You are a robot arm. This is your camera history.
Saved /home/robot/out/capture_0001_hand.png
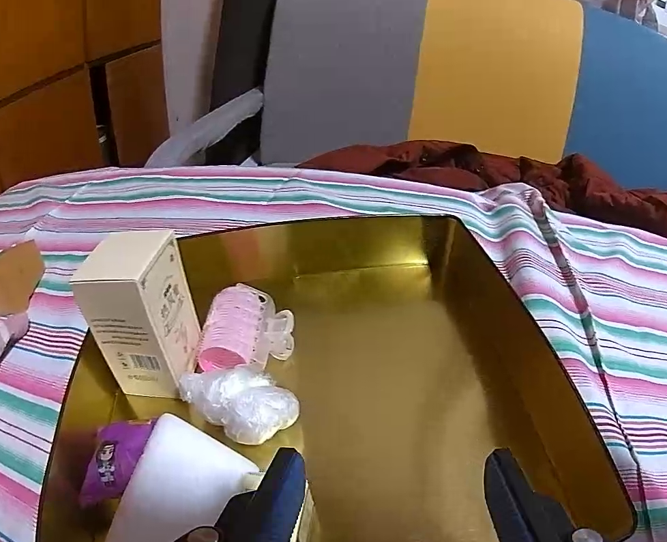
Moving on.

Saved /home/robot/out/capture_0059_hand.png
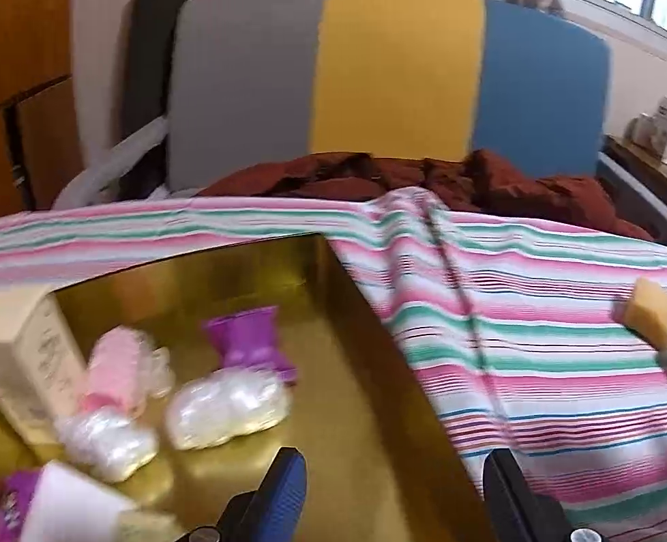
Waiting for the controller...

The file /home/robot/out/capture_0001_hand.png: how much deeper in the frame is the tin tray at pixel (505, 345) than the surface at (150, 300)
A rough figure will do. The tin tray at pixel (505, 345) is farther by 5 centimetres.
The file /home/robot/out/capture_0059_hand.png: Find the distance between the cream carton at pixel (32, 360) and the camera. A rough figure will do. Looks like 20 centimetres.
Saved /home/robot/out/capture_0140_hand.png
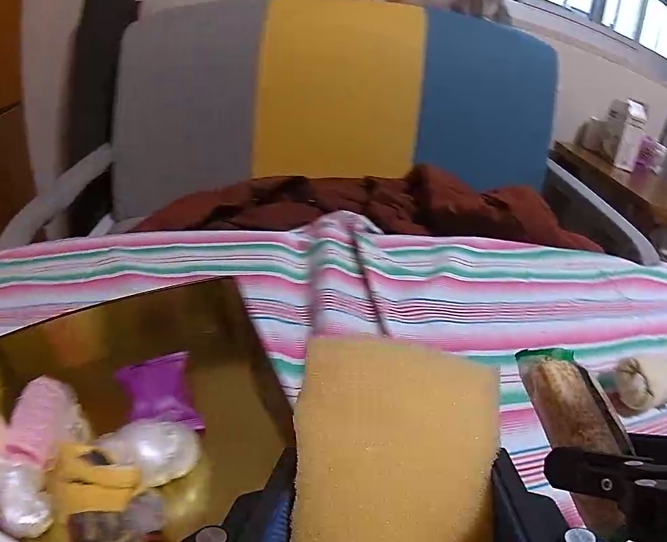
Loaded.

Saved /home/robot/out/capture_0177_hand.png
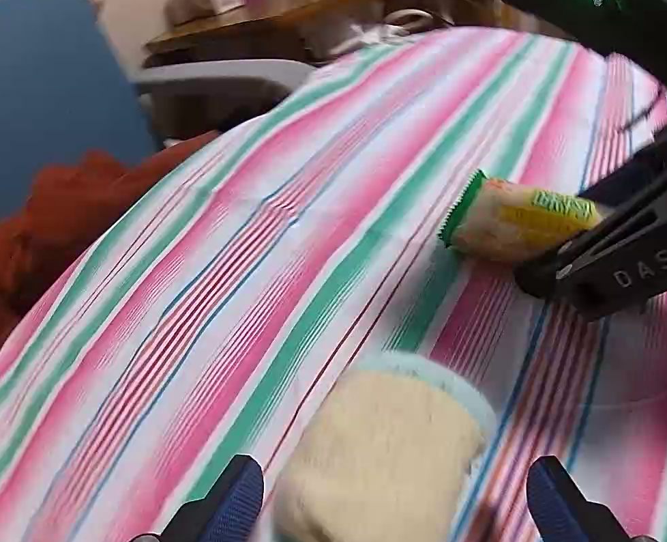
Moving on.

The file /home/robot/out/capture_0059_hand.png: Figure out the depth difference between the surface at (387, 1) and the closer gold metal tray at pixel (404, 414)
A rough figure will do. The gap is 62 centimetres.
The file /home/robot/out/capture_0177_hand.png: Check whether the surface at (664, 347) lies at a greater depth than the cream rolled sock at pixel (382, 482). Yes
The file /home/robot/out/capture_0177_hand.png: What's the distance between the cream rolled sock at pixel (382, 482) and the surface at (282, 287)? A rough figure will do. That's roughly 13 centimetres.
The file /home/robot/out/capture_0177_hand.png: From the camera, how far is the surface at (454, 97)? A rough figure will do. I'd estimate 33 centimetres.
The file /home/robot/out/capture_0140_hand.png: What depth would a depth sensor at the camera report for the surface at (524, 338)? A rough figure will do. Looks like 37 centimetres.
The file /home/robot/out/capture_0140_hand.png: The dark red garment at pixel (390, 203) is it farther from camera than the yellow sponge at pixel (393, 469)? Yes
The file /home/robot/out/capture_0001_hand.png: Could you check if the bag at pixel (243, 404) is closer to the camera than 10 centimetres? No
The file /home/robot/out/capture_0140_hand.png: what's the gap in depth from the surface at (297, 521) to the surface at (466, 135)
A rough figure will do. I'd say 87 centimetres.
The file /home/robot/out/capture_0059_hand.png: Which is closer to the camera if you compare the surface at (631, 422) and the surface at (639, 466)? The surface at (639, 466), I think.
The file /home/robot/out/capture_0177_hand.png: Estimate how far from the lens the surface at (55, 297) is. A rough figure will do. Roughly 26 centimetres.
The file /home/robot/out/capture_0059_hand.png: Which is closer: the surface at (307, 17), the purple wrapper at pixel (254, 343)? Pretty sure it's the purple wrapper at pixel (254, 343).
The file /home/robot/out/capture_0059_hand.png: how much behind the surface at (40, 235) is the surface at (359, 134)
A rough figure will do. The surface at (359, 134) sits 48 centimetres further back.
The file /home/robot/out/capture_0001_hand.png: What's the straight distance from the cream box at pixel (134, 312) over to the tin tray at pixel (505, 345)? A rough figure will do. Around 23 centimetres, point to point.
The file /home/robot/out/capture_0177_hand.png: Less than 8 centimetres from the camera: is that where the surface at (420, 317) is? No
